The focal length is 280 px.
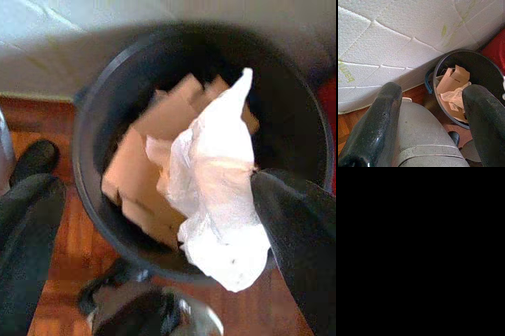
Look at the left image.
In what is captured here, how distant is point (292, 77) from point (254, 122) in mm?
89

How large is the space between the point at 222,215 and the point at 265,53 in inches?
12.81

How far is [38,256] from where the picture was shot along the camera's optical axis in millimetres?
76

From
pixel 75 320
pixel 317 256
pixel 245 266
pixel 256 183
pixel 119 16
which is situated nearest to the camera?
pixel 317 256

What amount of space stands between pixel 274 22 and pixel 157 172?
24.4 centimetres

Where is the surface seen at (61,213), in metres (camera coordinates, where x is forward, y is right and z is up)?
(0.098, -0.037, -0.016)

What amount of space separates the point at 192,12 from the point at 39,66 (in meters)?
0.294

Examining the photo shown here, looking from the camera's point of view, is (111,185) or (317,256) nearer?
(317,256)

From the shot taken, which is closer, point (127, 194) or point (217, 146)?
point (217, 146)

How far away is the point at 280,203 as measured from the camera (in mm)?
82

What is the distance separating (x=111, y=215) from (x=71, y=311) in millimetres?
404

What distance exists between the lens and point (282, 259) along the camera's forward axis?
8.4cm

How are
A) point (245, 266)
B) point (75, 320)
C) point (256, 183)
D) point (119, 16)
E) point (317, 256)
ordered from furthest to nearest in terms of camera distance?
point (75, 320)
point (119, 16)
point (245, 266)
point (256, 183)
point (317, 256)

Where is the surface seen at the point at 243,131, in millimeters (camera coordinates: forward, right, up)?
(123, 33, 16)

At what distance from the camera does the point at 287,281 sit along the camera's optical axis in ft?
0.270

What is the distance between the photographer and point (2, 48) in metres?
0.433

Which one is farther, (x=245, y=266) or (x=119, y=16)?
(x=119, y=16)

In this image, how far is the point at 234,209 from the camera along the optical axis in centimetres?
10.6

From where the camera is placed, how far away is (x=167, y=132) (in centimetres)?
39.6

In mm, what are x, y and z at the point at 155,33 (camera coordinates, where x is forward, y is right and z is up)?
(362, -16, 173)

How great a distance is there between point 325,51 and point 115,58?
29.9 centimetres

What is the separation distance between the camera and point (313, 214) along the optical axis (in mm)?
69

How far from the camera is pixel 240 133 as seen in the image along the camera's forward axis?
121 mm
